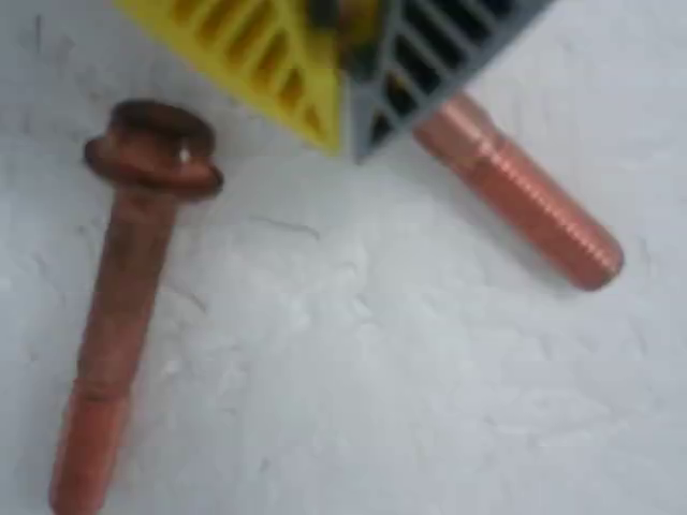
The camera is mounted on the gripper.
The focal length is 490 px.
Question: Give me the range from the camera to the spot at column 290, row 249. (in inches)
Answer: 4.9in

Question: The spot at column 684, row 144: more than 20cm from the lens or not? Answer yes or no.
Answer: no

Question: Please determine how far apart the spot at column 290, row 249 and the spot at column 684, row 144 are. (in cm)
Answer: 10.1cm

